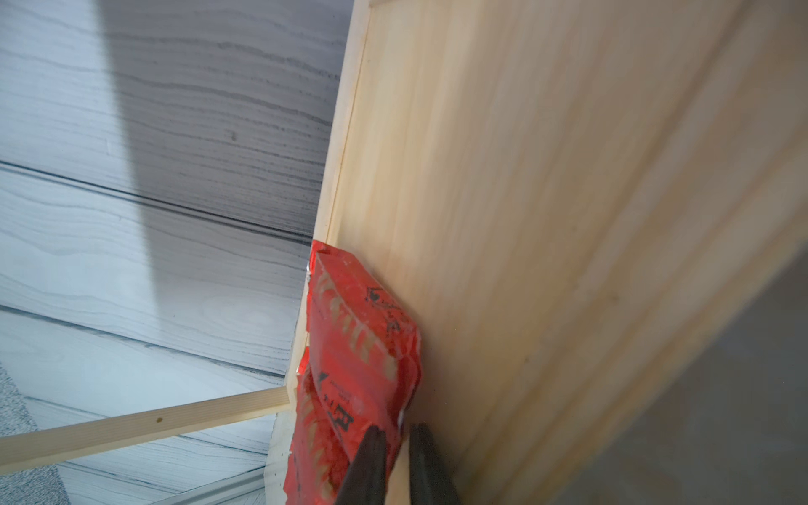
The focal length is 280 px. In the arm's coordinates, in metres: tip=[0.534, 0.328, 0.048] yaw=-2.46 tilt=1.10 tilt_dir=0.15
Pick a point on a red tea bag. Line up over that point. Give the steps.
Red tea bag: at (362, 341)
Going straight down, the gripper lands at: (418, 424)
Offset right in the picture ≈ -0.004 m
Offset up in the picture ≈ 0.028 m
Picture right, in the arm's axes = (cos(yaw), sin(yaw)) = (cos(-2.46), sin(-2.46)) = (-0.777, -0.630)
Picture up, in the arm's axes = (-sin(yaw), cos(yaw)) = (0.630, -0.777)
Move = offset right · picture right + offset up · picture up = -0.004 · (-0.777, -0.630) + 0.028 · (0.630, -0.777) = (0.021, -0.019) m
New position = tip + move = (0.534, 0.328) + (0.021, -0.019) = (0.555, 0.309) m
Distance to move = √(0.021² + (-0.019)²) = 0.028 m
Lined up to begin with (within 0.02 m)? 0.028 ≥ 0.02, so no
